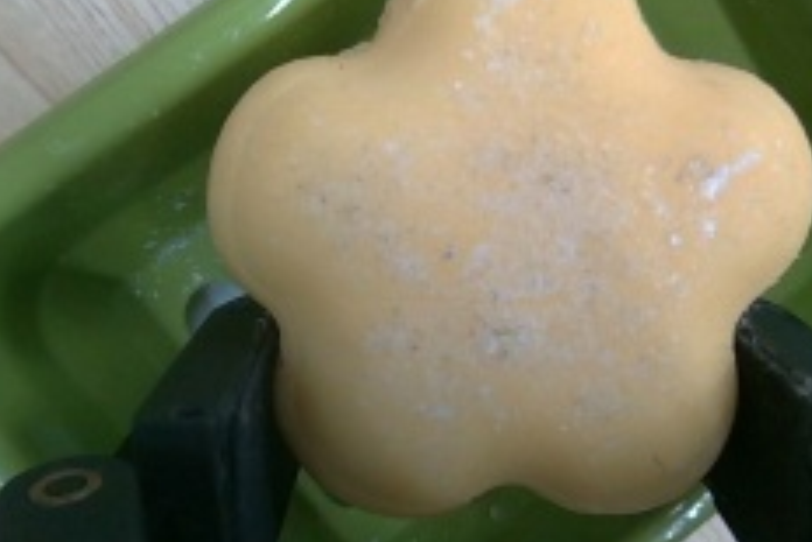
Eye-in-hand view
the flower-shaped yellow soap at pixel (516, 190) broader than 7.9 cm
A. No
B. Yes

A

